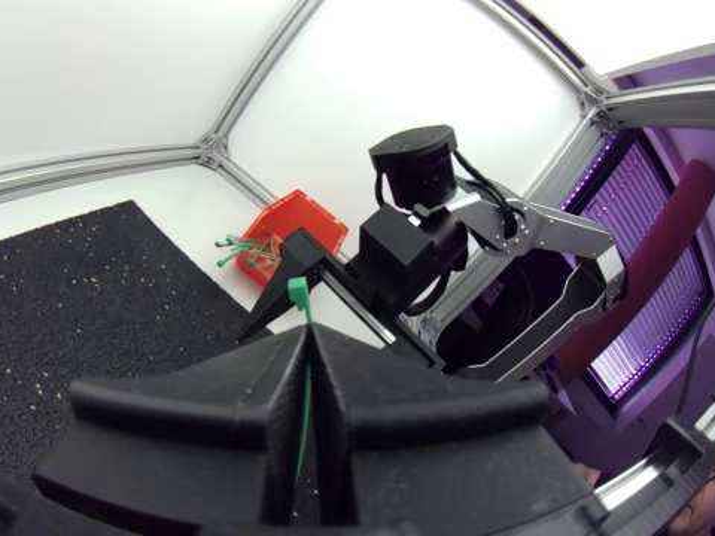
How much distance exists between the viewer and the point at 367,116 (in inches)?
28.90

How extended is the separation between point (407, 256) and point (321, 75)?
68.9 centimetres

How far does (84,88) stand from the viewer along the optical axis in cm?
32.6

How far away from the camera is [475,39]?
2.054 ft

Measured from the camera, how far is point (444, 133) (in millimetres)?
243

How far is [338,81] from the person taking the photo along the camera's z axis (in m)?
0.712

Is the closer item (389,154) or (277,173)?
(389,154)

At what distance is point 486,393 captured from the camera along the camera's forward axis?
4.3 centimetres

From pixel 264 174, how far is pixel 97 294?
0.580 meters

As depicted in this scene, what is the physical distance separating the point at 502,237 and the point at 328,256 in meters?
0.160

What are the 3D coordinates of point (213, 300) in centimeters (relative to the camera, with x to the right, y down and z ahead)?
(-20.8, 4.9, 46.0)

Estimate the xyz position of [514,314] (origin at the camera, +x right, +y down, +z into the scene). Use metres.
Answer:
(0.530, 0.162, 1.043)

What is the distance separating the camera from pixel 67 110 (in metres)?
0.324

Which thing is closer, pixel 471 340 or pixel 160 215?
pixel 160 215

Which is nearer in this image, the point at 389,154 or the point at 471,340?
the point at 389,154

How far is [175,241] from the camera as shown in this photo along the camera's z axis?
0.500m

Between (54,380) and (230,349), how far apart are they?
0.236m
